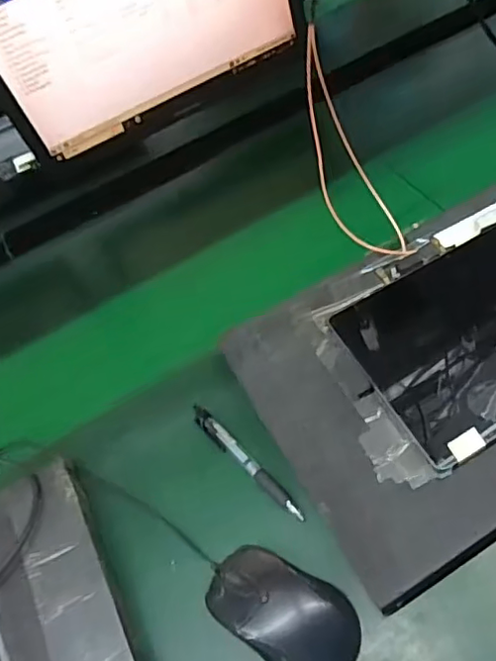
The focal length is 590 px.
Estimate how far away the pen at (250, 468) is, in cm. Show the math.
Opposite edges: (193, 407), (305, 520)
True size across the line of sight ≈ 12.9 cm
Size in pixels = √((305 - 193)² + (520 - 407)²) = 159 px
Depth = focal length · true size / size in pixels = 590 · 12.9 / 159 = 47.9 cm
